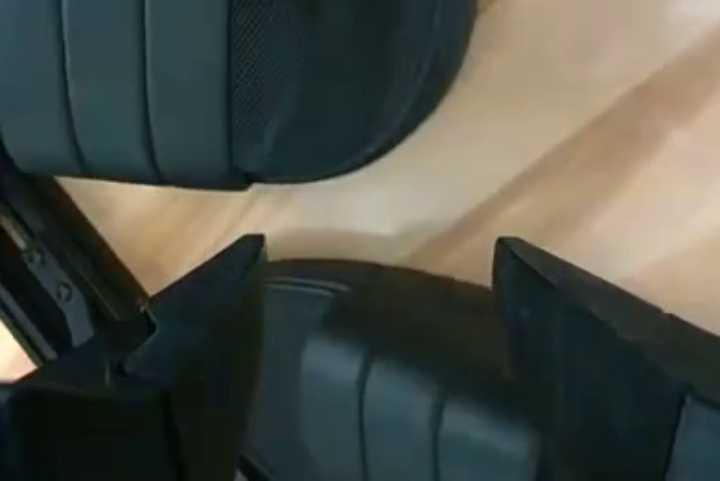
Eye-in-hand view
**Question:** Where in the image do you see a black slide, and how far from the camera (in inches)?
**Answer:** 433,389, 6.2 inches

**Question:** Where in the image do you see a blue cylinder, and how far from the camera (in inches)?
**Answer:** The camera can't see the blue cylinder from here.

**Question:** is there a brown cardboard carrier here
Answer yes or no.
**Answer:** no

